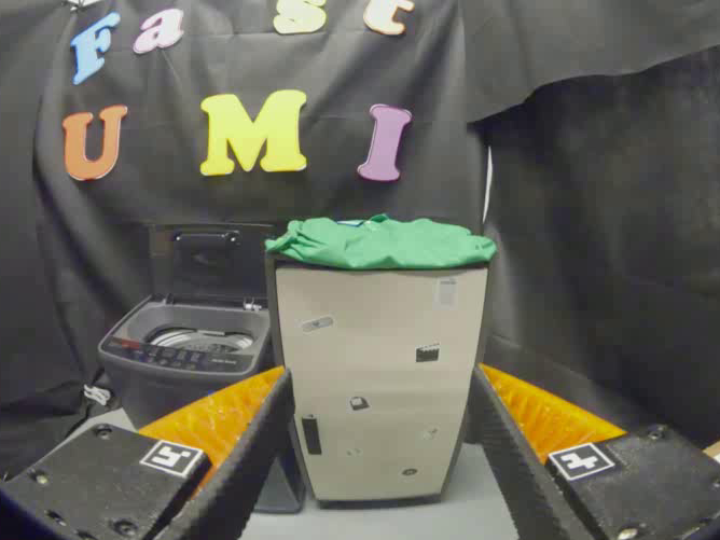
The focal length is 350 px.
Can you tell how far the cabinet at pixel (382, 384) is from the camera?
Answer: 65.3 centimetres
How far is the surface at (478, 345) from where the picture was taken?
Answer: 63.2 centimetres
From where this photo was taken, how far away is the surface at (284, 148)?
Answer: 108.7 centimetres
Where along the depth axis is the surface at (137, 101), counting from the camera?
Answer: 95.1 centimetres
i need the depth for the surface at (421, 126)
Answer: 115.7 centimetres
So how far away from us is the surface at (105, 258) in this picture?
Answer: 113.0 centimetres
Report the point-to-point distance between the cabinet at pixel (382, 384) and the surface at (478, 345).
Answer: 20.3 centimetres
